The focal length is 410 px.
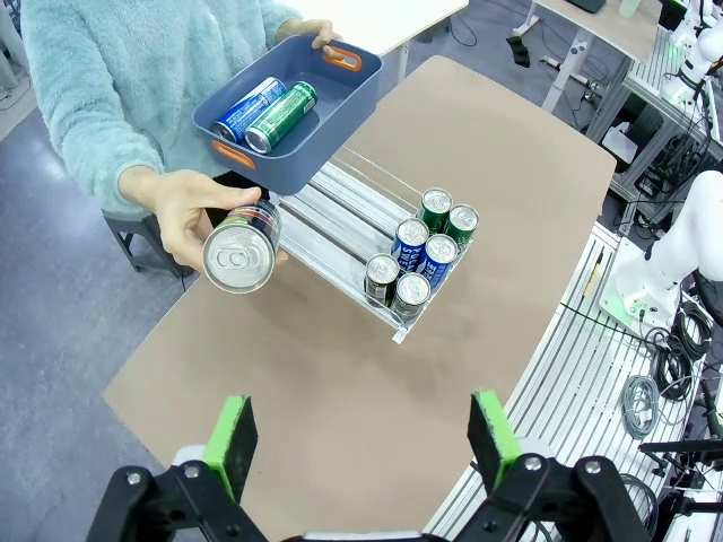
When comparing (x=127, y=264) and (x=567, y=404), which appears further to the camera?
(x=127, y=264)

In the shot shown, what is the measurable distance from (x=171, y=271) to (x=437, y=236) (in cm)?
137.2

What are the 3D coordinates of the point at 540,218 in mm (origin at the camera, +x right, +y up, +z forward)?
(389, 121, 830)

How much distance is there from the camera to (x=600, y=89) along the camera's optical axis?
7.781 feet

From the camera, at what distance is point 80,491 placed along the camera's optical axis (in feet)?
4.072

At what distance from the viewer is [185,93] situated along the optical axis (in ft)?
1.983

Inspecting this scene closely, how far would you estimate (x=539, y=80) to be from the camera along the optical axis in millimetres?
2396

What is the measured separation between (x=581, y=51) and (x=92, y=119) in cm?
180.6

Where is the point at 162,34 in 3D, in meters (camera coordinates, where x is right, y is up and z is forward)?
(-0.320, 0.382, 0.513)

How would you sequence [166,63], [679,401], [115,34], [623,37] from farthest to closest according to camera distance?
[623,37] → [679,401] → [166,63] → [115,34]

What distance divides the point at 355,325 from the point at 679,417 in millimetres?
886

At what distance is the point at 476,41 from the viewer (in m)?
2.537

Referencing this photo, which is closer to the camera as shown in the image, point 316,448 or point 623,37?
point 316,448

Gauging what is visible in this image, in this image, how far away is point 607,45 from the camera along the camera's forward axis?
2768 mm

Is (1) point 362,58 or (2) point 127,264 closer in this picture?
(1) point 362,58

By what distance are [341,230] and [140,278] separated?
1323mm

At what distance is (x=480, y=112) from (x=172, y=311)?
33.57 inches

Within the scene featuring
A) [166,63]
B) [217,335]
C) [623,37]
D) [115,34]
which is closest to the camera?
[115,34]

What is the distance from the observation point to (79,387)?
56.37 inches

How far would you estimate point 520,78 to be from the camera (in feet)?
7.820

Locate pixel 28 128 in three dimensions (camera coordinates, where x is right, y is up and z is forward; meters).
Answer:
(-2.395, 1.045, 2.063)

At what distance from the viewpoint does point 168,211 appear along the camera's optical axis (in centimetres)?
38.7

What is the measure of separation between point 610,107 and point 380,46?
1.204 m
